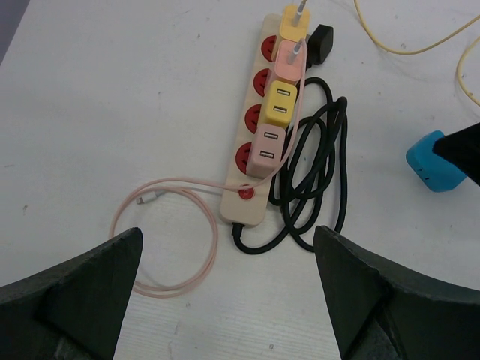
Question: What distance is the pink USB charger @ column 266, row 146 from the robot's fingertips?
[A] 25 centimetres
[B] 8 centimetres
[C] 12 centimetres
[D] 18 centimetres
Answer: C

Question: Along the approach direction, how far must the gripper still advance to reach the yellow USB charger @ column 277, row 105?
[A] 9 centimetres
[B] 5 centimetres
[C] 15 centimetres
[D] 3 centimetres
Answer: C

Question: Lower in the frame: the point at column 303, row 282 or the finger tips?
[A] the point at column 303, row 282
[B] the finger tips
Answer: A

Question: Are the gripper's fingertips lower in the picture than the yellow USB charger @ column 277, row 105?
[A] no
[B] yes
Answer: B

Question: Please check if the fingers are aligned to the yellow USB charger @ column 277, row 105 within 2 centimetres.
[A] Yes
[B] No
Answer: B

